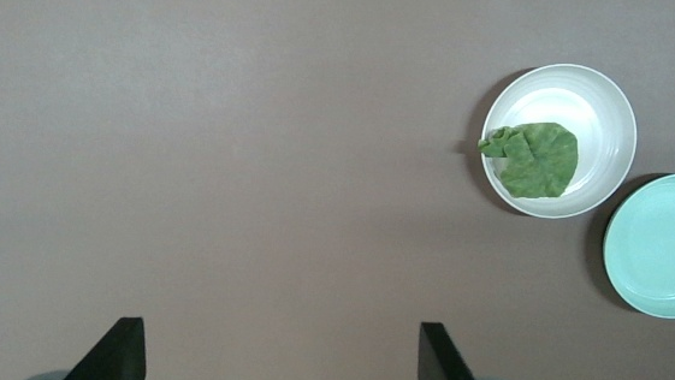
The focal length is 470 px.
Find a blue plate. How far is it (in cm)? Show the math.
Position in the image: (649, 236)
Edges: (648, 184), (648, 313)
Apparent size = 313 − 184 = 129 px
Actual size ≈ 17.8 cm
Depth = focal length × actual size / apparent size = 470 × 17.8 / 129 = 64.9 cm
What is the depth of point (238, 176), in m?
0.628
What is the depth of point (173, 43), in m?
0.606
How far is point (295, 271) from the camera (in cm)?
64.4
